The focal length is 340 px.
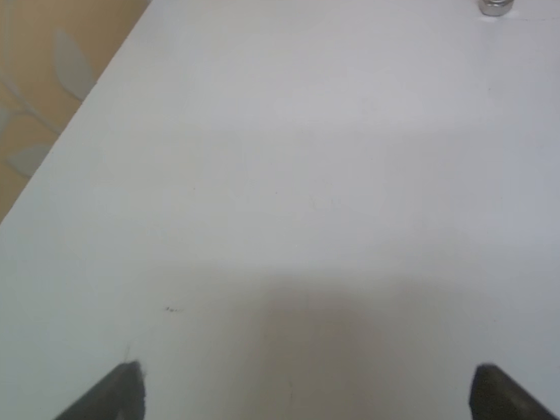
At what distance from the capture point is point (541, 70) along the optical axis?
0.215m

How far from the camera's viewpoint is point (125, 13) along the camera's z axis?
41.3cm

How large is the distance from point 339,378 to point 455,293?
0.068 meters

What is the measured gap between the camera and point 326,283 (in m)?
0.184

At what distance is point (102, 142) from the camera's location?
291 millimetres

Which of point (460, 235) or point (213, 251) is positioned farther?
point (213, 251)

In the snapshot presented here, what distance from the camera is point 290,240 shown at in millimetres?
201

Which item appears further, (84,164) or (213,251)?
(84,164)

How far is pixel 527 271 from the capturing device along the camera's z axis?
15.9 cm

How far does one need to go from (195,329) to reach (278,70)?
19.9 cm

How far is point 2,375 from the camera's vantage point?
0.207 meters

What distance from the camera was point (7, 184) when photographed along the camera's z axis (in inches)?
12.30

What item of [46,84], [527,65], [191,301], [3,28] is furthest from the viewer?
[46,84]

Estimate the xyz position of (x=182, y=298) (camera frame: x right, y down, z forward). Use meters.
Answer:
(-0.055, 0.047, 0.202)

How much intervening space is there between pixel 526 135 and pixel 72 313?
0.957 ft

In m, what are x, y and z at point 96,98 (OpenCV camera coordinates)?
(-0.169, -0.097, 0.325)

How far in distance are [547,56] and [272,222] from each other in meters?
0.222

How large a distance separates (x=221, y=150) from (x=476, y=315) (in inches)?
7.41

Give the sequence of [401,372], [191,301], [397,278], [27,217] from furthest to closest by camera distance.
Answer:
[27,217], [191,301], [397,278], [401,372]

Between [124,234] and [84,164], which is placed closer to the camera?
[124,234]

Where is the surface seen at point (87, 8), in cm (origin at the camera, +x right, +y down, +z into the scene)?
(-20.3, -20.1, 36.6)

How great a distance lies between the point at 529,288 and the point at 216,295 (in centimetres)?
16.0

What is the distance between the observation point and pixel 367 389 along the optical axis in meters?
0.155
